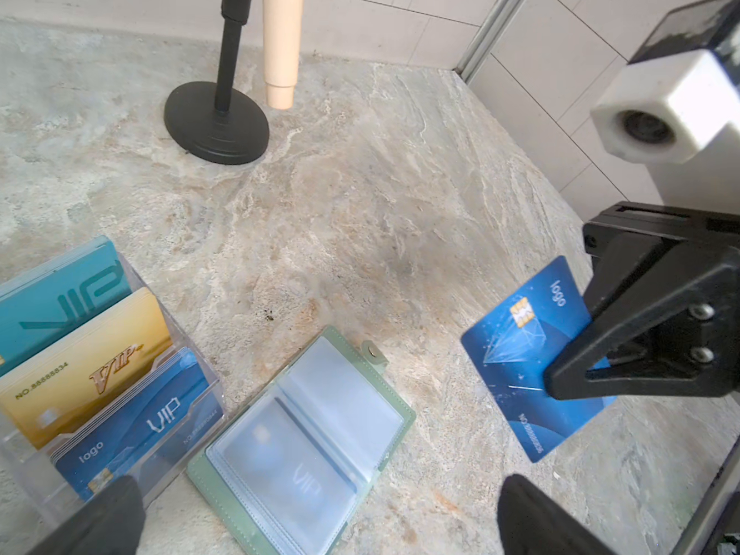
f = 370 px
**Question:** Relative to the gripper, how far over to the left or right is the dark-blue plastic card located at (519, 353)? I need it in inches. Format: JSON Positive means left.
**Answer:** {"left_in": -3.5}

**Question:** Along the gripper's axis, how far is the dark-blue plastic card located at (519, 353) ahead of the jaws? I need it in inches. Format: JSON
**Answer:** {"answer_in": 2.7}

